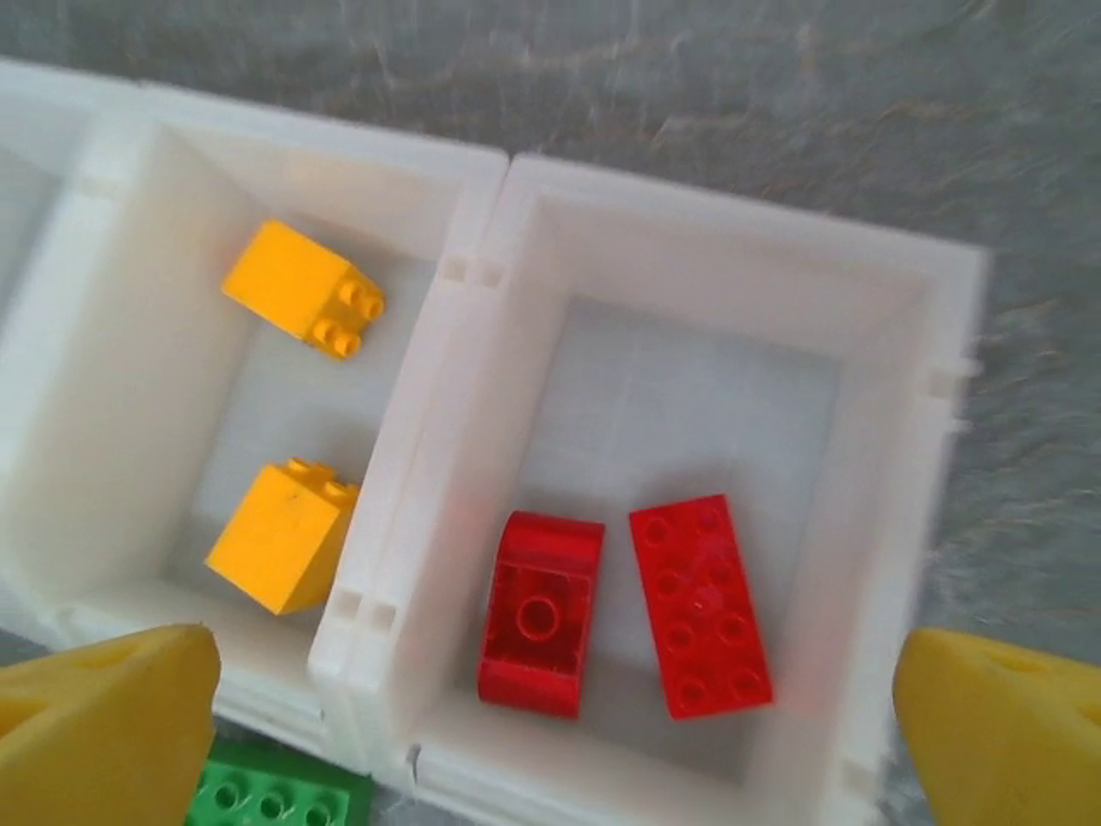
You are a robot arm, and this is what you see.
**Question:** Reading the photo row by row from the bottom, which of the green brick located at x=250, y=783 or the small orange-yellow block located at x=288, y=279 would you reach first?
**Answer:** the green brick

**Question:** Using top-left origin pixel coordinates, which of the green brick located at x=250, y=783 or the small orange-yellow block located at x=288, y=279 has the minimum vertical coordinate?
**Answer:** the small orange-yellow block

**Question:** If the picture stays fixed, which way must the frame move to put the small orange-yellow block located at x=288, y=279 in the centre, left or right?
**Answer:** left

